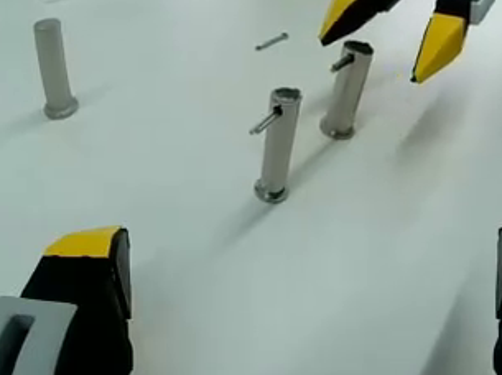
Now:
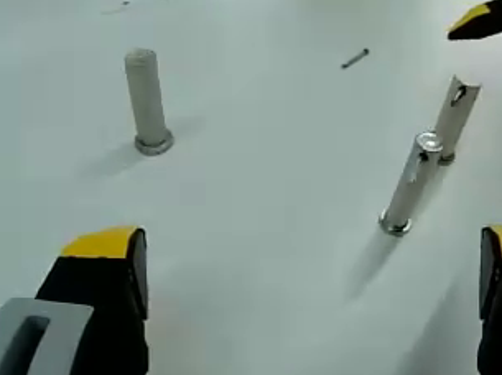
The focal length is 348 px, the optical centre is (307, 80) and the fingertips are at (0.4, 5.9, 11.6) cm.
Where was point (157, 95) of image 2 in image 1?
[61, 61]
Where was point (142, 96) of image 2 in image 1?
[48, 62]
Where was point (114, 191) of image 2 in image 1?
[18, 151]
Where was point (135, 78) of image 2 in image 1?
[43, 45]
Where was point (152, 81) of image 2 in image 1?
[57, 47]
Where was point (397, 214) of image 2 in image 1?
[271, 181]
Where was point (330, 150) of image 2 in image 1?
[223, 121]
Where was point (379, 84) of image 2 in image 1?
[291, 65]
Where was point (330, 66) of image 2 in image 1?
[246, 48]
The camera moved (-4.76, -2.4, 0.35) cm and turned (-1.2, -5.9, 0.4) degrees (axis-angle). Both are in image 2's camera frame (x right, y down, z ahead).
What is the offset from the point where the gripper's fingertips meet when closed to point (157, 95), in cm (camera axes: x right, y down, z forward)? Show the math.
In image 1: (61, 61)
Lens distortion: too large to triangulate
Estimated depth ≈ 19.3 cm
Right of the camera ≈ -8.9 cm
Down from the camera ≈ 0.9 cm
Offset = (right, down, depth) - fingertips = (-8.9, 0.9, 19.3) - (0.4, 5.9, 11.6) = (-9.3, -5.0, 7.7) cm
Would closing now pinch that exact spot? no
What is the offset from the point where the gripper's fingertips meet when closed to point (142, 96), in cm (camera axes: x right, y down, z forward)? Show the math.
In image 1: (48, 62)
Lens distortion: too large to triangulate
Estimated depth ≈ 18.4 cm
Right of the camera ≈ -9.5 cm
Down from the camera ≈ 0.9 cm
Offset = (right, down, depth) - fingertips = (-9.5, 0.9, 18.4) - (0.4, 5.9, 11.6) = (-9.9, -5.0, 6.8) cm
Would closing now pinch that exact spot? no
